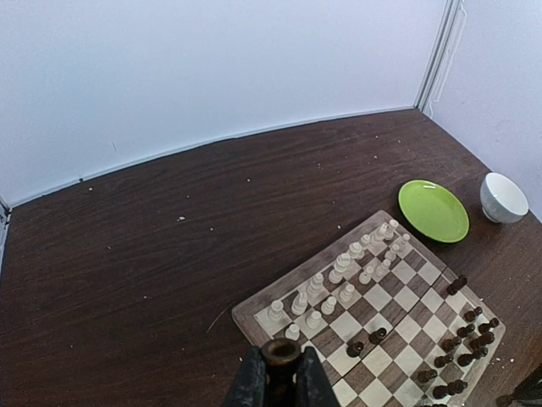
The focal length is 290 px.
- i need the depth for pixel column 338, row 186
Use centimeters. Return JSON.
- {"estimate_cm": 51.5}
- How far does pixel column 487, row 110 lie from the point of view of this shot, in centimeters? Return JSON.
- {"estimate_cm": 62.4}
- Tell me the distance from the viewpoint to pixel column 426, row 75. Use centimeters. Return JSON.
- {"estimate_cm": 75.1}
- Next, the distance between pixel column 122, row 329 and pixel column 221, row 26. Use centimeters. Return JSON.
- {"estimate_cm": 51.2}
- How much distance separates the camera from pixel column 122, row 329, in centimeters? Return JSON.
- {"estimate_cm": 31.1}
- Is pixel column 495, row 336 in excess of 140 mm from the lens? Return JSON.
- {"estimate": true}
